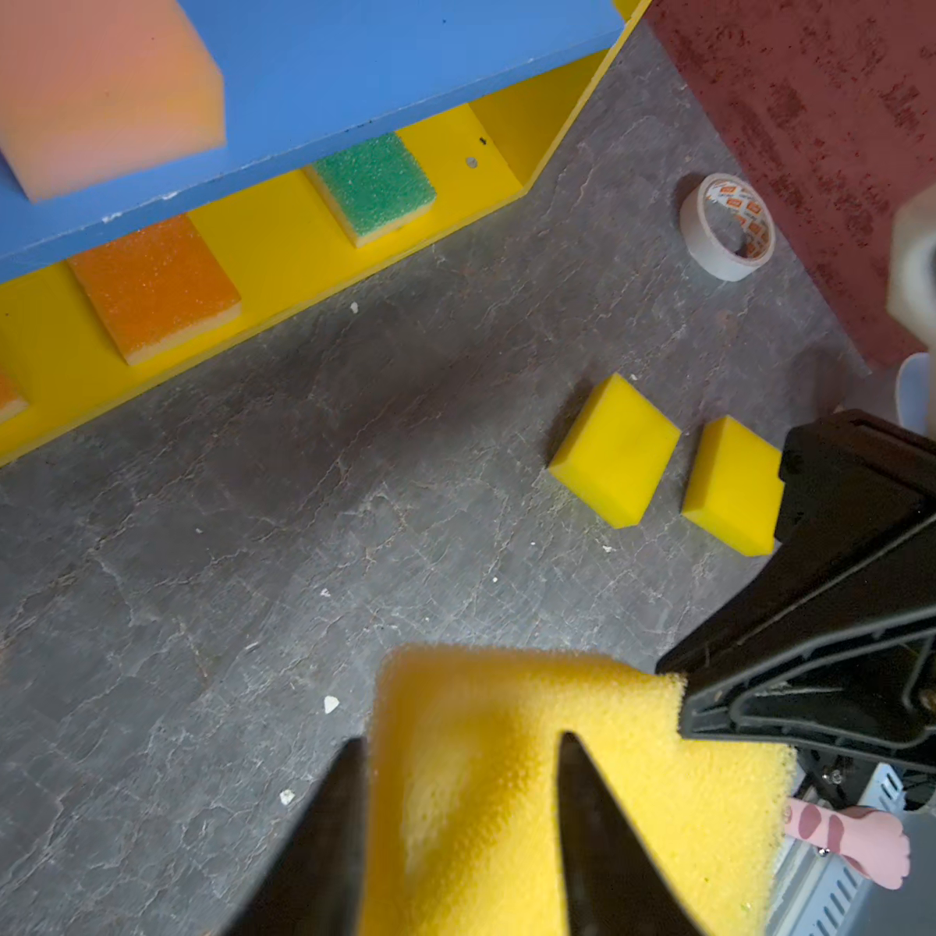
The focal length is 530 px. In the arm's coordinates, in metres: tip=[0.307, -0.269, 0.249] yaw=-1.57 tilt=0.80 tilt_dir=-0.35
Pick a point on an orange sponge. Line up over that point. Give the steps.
Orange sponge: at (157, 284)
Going straight down, the gripper lands at: (450, 765)
Error right in the image: about -0.105 m
Error up in the image: about 0.196 m
Image right, in the arm's axes = (cos(yaw), sin(yaw)) = (cos(-1.57), sin(-1.57)) = (0.001, -1.000)
Image up, in the arm's axes = (-sin(yaw), cos(yaw)) = (1.000, 0.001)
Move = error right * image right + error up * image up = -0.105 * (0.001, -1.000) + 0.196 * (1.000, 0.001) = (0.196, 0.105) m
Goal = tip + move = (0.307, -0.269) + (0.196, 0.105) = (0.503, -0.164) m
Distance to move = sqrt(0.196^2 + 0.105^2) = 0.222 m
Lined up already (within 0.02 m)? 0.222 >= 0.02, so no
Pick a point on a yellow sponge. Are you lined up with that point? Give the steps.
Yellow sponge: at (734, 492)
Going straight down, the gripper lands at: (450, 765)
Error right in the image: about 0.306 m
Error up in the image: about 0.114 m
Image right, in the arm's axes = (cos(yaw), sin(yaw)) = (cos(-1.57), sin(-1.57)) = (0.001, -1.000)
Image up, in the arm's axes = (-sin(yaw), cos(yaw)) = (1.000, 0.001)
Move = error right * image right + error up * image up = 0.306 * (0.001, -1.000) + 0.114 * (1.000, 0.001) = (0.114, -0.306) m
Goal = tip + move = (0.307, -0.269) + (0.114, -0.306) = (0.421, -0.575) m
Distance to move = sqrt(0.114^2 + (-0.306)^2) = 0.327 m
Lined up (within 0.02 m)? 0.327 >= 0.02, so no
